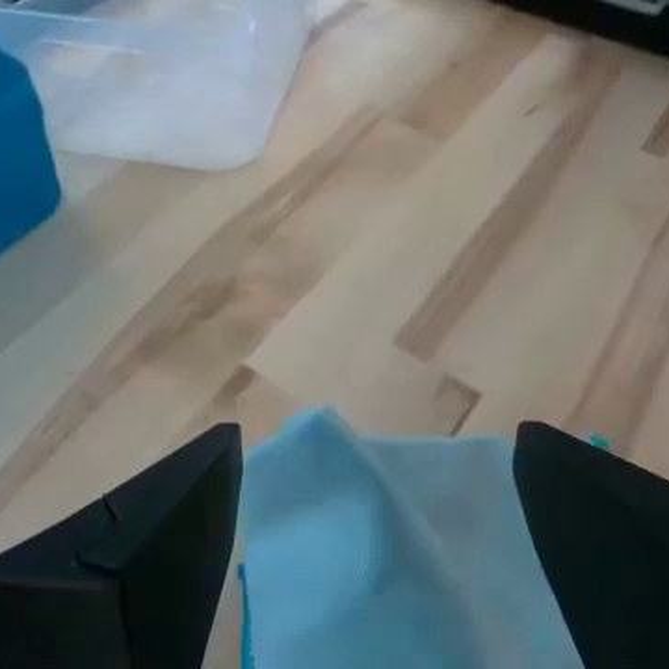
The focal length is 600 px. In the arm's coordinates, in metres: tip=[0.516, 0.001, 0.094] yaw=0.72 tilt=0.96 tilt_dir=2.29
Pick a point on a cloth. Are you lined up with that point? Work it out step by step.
Cloth: at (394, 582)
Spot straight below the gripper: (379, 473)
Offset right in the image ≈ 0.003 m
Offset up in the image ≈ -0.018 m
Image right, in the arm's axes = (cos(yaw), sin(yaw)) = (cos(0.72), sin(0.72)) = (0.752, 0.659)
Image up, in the arm's axes = (-sin(yaw), cos(yaw)) = (-0.659, 0.752)
Move = offset right · image right + offset up · image up = 0.003 · (0.752, 0.659) + (-0.018) · (-0.659, 0.752) = (0.014, -0.012) m
New position = tip + move = (0.516, 0.001) + (0.014, -0.012) = (0.530, -0.011) m
Length of the move = √(0.014² + (-0.012)²) = 0.018 m
Lined up (within 0.02 m)? 0.018 < 0.02, so yes
